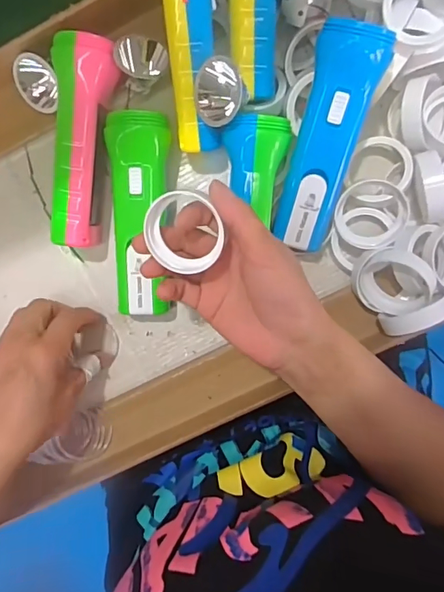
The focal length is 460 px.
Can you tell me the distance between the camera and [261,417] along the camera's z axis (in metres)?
0.435

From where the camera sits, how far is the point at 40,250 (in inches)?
16.02

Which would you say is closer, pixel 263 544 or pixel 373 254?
pixel 263 544

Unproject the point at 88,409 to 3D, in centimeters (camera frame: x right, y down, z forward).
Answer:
(-11.8, 10.1, 40.7)

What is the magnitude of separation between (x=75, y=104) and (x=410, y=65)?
24.9cm

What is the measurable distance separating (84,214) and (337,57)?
0.215 metres

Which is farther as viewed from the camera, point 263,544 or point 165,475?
point 165,475

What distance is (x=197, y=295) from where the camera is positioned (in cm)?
33.0

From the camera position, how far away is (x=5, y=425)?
319mm

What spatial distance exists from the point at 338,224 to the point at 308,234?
0.105 feet

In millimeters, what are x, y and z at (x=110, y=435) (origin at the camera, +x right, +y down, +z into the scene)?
(-98, 122, 404)

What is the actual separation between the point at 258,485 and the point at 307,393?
8.4cm

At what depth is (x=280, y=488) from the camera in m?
0.343

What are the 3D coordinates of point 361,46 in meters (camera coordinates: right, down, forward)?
(0.090, -0.162, 0.300)

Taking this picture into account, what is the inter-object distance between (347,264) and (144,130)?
0.192m

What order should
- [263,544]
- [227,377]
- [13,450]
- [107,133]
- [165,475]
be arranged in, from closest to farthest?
[263,544], [13,450], [107,133], [227,377], [165,475]

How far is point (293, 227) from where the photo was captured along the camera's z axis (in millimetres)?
356

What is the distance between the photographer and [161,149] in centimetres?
36.2

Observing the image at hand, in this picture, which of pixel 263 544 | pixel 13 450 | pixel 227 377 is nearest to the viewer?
pixel 263 544

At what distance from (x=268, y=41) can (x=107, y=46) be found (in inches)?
4.79

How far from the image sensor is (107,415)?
407 millimetres

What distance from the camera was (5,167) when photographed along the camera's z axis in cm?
40.1

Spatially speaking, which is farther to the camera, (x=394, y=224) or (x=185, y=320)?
(x=185, y=320)
